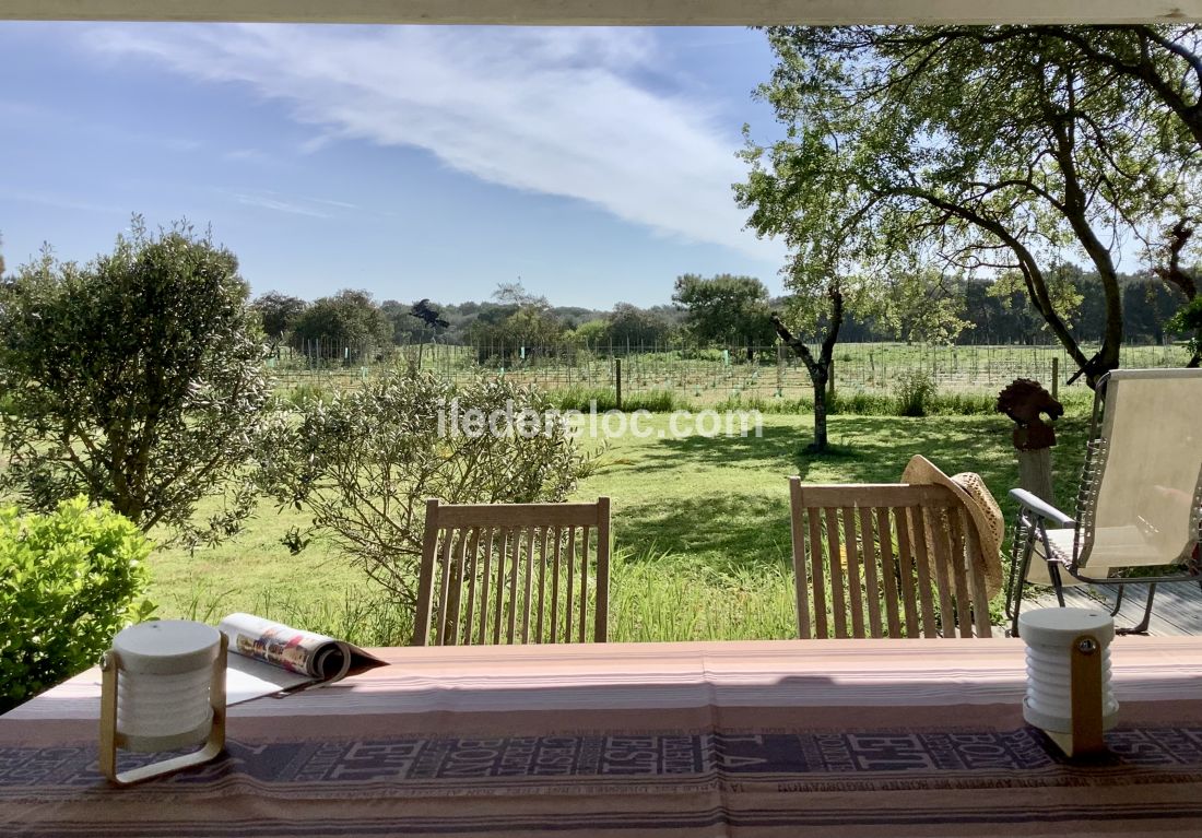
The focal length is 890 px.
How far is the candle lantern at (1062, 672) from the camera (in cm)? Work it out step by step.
Endpoints: (1063, 606), (1070, 756)
True size ≈ 16.9 cm
Size in pixels = √((1070 - 1063)² + (756 - 606)²) = 150 px
Distance from the camera = focal length · true size / size in pixels = 890 · 16.9 / 150 = 100.3 cm
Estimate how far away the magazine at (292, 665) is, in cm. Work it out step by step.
Endpoints: (225, 696), (388, 663)
True size ≈ 24.5 cm
Size in pixels = √((388 - 225)² + (696 - 663)²) = 166 px
Distance from the camera = focal length · true size / size in pixels = 890 · 24.5 / 166 = 131.4 cm
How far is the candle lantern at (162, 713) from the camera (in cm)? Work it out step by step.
Endpoints: (160, 620), (160, 777)
True size ≈ 16.9 cm
Size in pixels = 777 - 620 = 157 px
Distance from the camera = focal length · true size / size in pixels = 890 · 16.9 / 157 = 95.8 cm
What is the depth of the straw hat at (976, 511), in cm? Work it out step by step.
Endpoints: (911, 458), (1003, 580)
True size ≈ 34.1 cm
Size in pixels = √((1003 - 911)² + (580 - 458)²) = 153 px
Distance from the camera = focal length · true size / size in pixels = 890 · 34.1 / 153 = 198.4 cm
